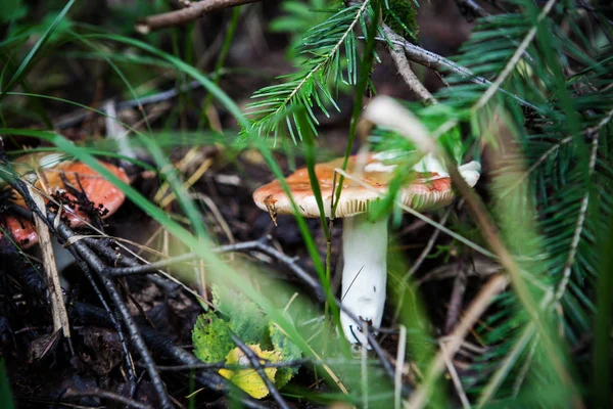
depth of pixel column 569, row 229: 16 cm.
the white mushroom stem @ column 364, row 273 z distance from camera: 24 cm.
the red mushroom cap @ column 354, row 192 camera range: 21 cm.
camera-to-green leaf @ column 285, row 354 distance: 22 cm.
